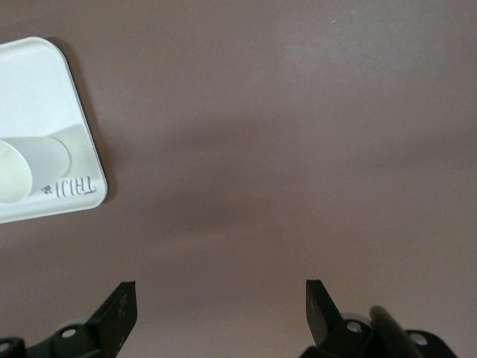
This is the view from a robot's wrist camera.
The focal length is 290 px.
[request] Is the cup left or right of the gripper, and by how much? I need it in millimeters. Positive means right.
[reply] -218
[request] Give the up/down error between the gripper's forward axis and the cup, measured in the wrist camera view. I need it in millimeters. Count down as positive.
[reply] -61
[request] Distance from the jaw tips to the cup along the approach axis? I need it in millimeters.
[reply] 166
